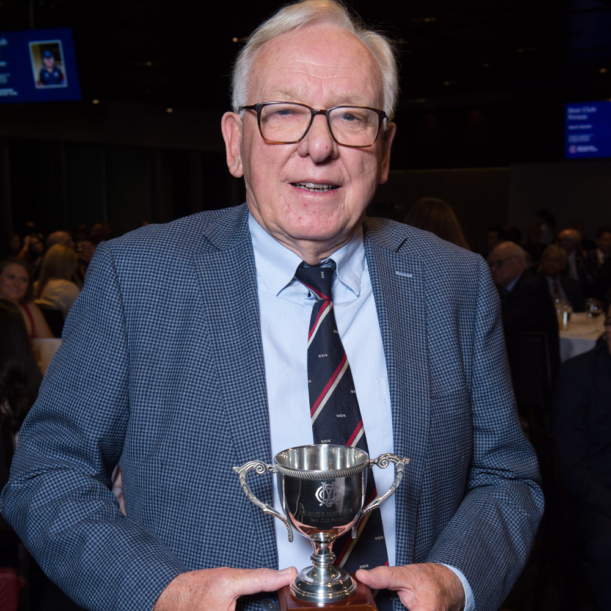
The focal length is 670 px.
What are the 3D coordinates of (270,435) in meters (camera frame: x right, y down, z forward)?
(-0.06, 0.22, 1.12)

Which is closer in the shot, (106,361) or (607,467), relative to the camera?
(106,361)

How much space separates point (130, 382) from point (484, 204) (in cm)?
1317

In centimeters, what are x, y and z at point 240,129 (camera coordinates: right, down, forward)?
(-13, -34, 129)

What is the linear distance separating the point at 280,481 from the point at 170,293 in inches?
16.9

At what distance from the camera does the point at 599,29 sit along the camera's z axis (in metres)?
7.90

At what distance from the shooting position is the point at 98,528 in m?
1.05

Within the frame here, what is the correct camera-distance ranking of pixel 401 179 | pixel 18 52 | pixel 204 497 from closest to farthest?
pixel 204 497 → pixel 18 52 → pixel 401 179

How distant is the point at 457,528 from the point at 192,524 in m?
0.47

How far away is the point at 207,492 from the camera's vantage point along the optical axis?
1.10 m

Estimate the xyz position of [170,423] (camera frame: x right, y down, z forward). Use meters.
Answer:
(-0.23, 0.20, 1.13)

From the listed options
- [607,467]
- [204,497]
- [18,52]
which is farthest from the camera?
[18,52]

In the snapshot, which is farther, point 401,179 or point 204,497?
point 401,179

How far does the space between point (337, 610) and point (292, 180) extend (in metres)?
0.68

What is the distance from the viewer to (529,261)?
26.0ft

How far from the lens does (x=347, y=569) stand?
1.11 m

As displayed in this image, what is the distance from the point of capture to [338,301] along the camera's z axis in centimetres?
129

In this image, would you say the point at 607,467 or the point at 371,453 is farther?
the point at 607,467

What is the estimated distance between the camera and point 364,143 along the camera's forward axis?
3.89ft

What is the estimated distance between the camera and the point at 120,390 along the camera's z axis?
114cm

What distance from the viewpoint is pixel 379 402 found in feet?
3.99

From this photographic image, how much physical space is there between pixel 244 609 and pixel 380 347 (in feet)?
1.69

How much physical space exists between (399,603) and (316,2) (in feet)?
3.56
